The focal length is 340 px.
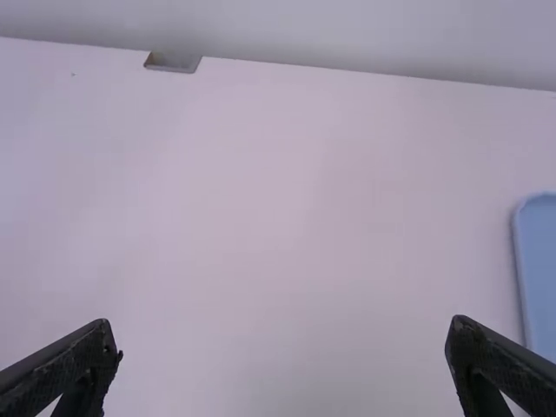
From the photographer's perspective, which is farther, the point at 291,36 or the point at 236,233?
the point at 291,36

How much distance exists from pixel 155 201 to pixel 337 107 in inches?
8.12

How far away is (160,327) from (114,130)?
21.4 centimetres

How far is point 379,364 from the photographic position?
0.795 ft

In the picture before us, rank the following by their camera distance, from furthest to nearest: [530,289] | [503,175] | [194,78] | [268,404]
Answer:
[194,78], [503,175], [530,289], [268,404]

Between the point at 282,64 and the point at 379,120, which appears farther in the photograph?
the point at 282,64

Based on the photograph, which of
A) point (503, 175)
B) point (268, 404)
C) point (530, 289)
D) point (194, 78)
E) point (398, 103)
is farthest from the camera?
point (194, 78)

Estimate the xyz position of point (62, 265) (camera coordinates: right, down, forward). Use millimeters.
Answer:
(-183, 45, 286)

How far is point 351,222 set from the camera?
0.29 m

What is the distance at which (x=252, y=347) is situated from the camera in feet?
0.82

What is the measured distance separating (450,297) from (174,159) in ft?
0.90

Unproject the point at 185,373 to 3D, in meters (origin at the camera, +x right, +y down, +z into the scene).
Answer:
(-0.068, 0.116, 0.244)

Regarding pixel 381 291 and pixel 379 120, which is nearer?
pixel 381 291

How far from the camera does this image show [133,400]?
0.24 meters

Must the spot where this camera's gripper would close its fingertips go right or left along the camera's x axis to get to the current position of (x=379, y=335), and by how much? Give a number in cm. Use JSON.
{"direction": "right", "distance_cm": 7.4}

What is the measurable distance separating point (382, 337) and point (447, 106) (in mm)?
249

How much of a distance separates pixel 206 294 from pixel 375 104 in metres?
0.26

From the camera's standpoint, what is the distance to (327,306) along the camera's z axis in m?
0.26

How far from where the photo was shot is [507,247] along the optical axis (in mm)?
280

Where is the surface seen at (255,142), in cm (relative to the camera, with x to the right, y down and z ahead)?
(-2.3, -6.9, 34.0)

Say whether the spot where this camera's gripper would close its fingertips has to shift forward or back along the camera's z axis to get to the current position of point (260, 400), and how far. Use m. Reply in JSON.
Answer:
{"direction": "forward", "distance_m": 0.140}

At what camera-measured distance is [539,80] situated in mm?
371

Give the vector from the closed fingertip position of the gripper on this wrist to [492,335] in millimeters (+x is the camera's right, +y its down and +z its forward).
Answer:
(48, -7, -17)

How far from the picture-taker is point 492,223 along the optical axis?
29.0cm

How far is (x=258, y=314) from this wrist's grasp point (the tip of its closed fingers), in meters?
0.17

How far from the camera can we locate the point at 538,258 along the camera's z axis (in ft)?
0.88

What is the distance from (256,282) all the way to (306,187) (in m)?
0.10
